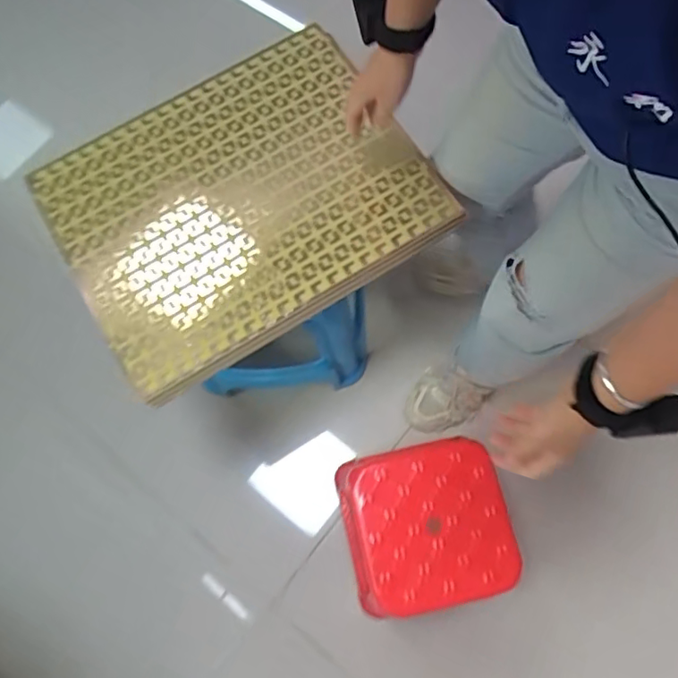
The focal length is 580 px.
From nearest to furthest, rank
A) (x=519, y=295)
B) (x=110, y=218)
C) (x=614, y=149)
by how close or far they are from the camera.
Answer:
(x=614, y=149)
(x=519, y=295)
(x=110, y=218)

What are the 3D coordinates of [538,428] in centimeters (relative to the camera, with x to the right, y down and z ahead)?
(19.1, 8.6, 55.8)

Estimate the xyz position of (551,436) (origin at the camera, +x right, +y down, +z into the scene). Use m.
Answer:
(0.199, 0.091, 0.546)

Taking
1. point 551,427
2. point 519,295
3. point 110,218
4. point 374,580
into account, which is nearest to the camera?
point 551,427

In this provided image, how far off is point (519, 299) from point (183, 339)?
0.430m

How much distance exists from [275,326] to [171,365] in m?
0.142

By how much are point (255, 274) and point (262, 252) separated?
0.032 m

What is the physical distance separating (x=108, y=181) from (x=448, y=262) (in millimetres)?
664

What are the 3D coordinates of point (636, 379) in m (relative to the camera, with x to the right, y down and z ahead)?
(0.245, 0.033, 0.478)

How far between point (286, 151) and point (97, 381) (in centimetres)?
133.7

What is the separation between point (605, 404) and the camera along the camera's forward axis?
19.48 inches

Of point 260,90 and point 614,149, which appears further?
point 260,90

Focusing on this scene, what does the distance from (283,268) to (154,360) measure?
0.206 meters

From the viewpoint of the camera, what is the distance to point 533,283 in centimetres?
70.5

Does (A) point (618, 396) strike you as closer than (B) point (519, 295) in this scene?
Yes

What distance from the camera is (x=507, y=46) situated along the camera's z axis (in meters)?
0.646

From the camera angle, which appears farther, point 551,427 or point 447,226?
point 447,226

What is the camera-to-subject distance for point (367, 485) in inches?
36.70

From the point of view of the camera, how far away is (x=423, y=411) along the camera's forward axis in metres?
1.132

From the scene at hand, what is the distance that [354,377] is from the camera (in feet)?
3.913

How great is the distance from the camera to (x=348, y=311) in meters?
1.060

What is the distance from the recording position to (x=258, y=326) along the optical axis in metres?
0.762

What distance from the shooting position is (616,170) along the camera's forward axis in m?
0.564
